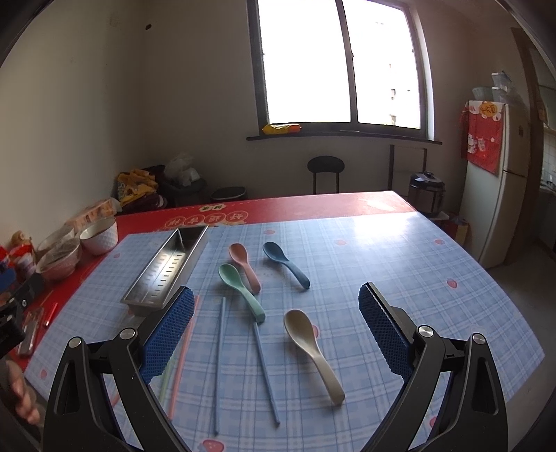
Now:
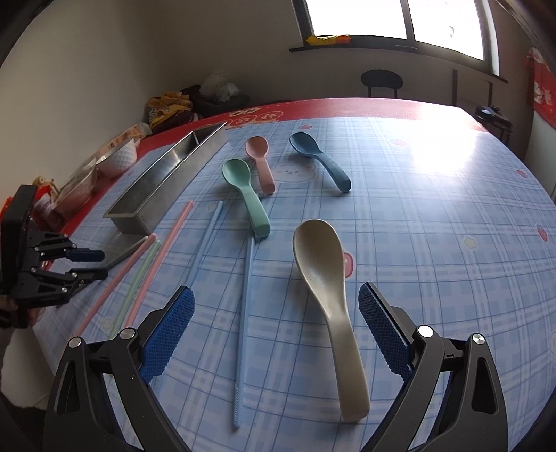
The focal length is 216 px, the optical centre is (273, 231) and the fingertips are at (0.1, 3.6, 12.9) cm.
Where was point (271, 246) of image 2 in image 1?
[268, 326]
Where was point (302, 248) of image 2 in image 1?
[289, 325]
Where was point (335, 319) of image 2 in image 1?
[316, 357]
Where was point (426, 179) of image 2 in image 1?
[358, 270]
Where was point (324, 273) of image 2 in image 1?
[304, 336]
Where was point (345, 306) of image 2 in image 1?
[319, 351]
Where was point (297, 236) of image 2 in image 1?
[285, 319]
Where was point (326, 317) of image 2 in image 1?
[311, 357]
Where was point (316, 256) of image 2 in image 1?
[297, 329]
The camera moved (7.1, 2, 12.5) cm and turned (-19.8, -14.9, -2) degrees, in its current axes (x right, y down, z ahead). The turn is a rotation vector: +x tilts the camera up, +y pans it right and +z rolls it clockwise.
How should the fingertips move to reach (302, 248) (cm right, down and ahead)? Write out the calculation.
Match in image 1: (289, 325)
Lens distortion: small
With the camera's turn undone = (289, 325) rotated by (19.8, 14.9, 2) degrees = (343, 249)
Parallax in x = 343 - 302 = 41 px
Pixels from centre = 343 - 273 = 70 px
Depth = (focal length × move right - pixels from centre × move ahead) / parallax = (216 × 7.1 - 70 × 12.5) / 41 = (1533.6 - 875) / 41 = 658.6 / 41 = 16.1 cm
Right of the camera = (x - centre x) × depth / focal length = (302 - 273) × 16.1 / 216 = 2.2 cm
Down from the camera = (y - centre y) × depth / focal length = (248 - 231) × 16.1 / 216 = 1.3 cm
From the fingertips = (right, down, depth) - fingertips = (2.2, 1.3, 16.1) - (0.1, 3.6, 12.9) = (2.1, -2.3, 3.2) cm
Would the fingertips close on that exact spot? no
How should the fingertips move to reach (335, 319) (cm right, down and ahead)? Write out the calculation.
Match in image 1: (316, 357)
Lens distortion: too large to triangulate
Depth by eye ≈ 11.5 cm
Right of the camera ≈ 3.6 cm
Down from the camera ≈ 5.1 cm
From the fingertips = (right, down, depth) - fingertips = (3.6, 5.1, 11.5) - (0.1, 3.6, 12.9) = (3.5, 1.5, -1.4) cm
Would the fingertips close on that exact spot? maybe
